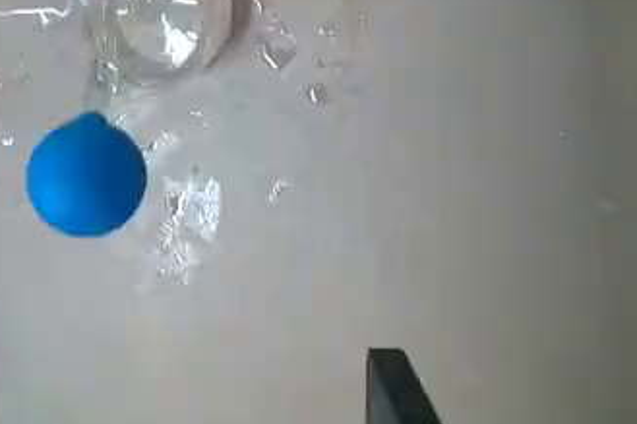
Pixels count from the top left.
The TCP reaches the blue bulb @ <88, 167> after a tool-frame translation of 2.8cm to the left, 3.0cm up and 5.5cm forward.
